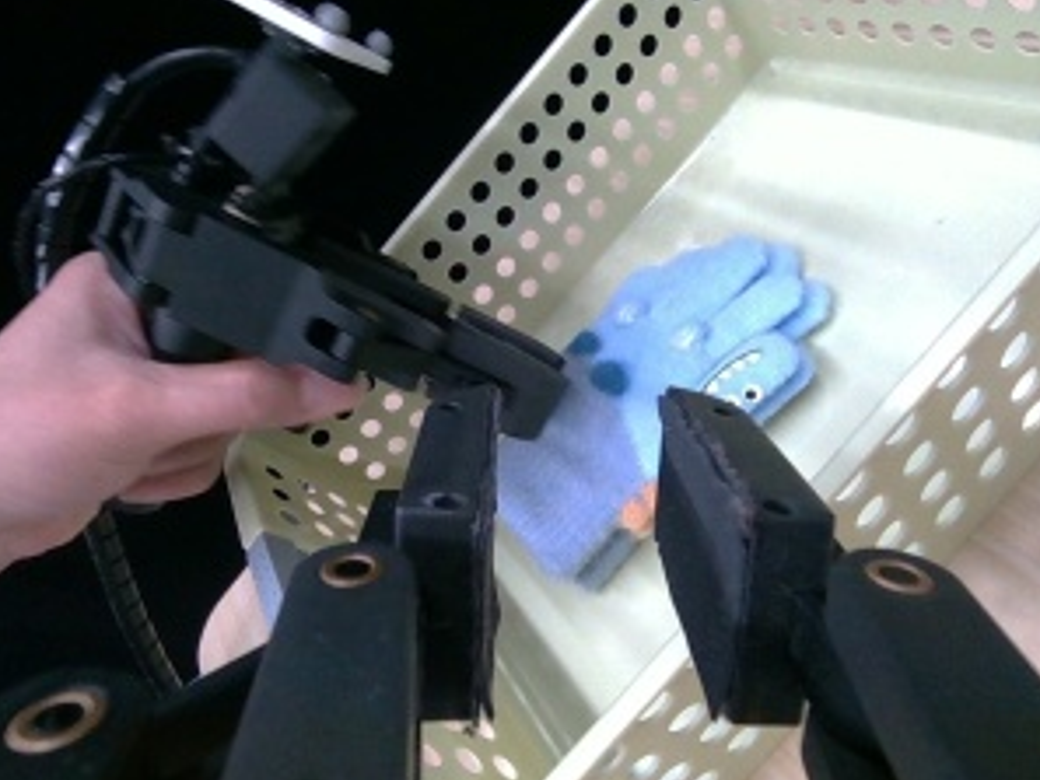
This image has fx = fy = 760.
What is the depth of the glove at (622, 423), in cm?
26.4
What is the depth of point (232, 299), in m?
0.200
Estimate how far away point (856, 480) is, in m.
0.148
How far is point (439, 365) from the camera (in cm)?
22.2
